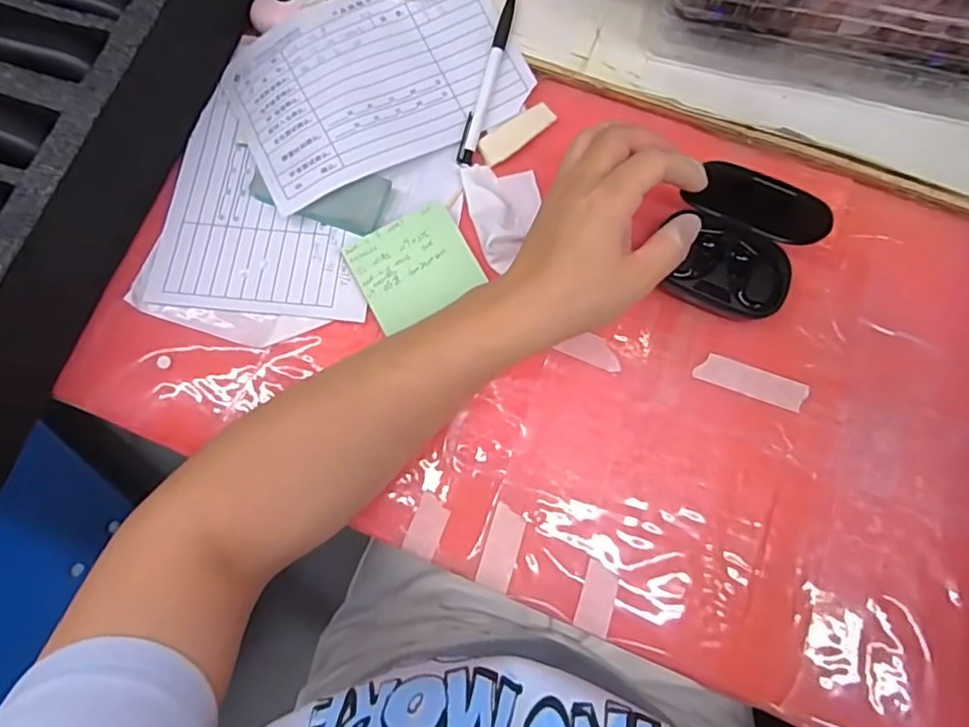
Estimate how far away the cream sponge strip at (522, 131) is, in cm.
43.5
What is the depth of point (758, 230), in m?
0.344
